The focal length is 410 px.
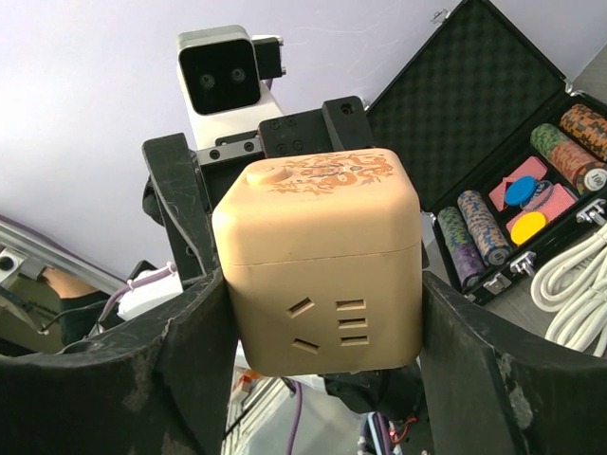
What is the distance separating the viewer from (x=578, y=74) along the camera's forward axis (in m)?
0.655

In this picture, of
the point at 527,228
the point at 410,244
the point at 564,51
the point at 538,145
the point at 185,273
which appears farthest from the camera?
the point at 564,51

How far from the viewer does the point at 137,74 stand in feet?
2.196

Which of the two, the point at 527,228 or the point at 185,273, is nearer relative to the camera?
the point at 185,273

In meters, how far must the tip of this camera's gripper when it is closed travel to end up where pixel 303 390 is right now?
0.746

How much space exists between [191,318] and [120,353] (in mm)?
25

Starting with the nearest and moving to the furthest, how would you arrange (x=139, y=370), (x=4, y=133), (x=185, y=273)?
1. (x=139, y=370)
2. (x=185, y=273)
3. (x=4, y=133)

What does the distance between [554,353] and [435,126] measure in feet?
2.091

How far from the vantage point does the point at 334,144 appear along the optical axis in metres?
0.229

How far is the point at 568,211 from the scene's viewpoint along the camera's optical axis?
449 mm

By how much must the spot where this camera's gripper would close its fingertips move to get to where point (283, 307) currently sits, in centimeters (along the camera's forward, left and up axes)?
(-3.4, 1.5, -0.5)

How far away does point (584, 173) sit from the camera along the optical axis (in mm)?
454

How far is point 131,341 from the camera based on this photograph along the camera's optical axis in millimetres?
82

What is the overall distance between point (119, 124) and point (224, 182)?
543 millimetres

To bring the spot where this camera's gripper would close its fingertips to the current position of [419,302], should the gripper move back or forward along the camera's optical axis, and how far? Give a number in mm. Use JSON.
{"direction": "back", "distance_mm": 32}

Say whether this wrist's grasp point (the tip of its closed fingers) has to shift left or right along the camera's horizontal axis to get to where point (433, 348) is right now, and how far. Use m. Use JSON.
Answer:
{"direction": "right", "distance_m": 0.027}

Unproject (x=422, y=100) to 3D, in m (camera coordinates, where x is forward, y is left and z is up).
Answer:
(0.644, -0.192, 0.203)

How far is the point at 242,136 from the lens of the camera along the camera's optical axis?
246mm

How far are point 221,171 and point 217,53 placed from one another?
6.4cm

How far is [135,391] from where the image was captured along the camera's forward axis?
2.88 inches

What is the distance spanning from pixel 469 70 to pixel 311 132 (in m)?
0.484

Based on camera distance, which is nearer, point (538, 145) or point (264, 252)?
point (264, 252)

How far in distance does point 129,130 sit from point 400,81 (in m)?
0.452

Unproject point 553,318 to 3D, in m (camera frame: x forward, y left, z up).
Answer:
(0.438, -0.282, -0.102)

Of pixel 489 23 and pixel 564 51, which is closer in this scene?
pixel 489 23

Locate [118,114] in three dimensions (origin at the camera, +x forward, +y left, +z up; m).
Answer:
(0.692, 0.300, 0.185)

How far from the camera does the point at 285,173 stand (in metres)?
0.122
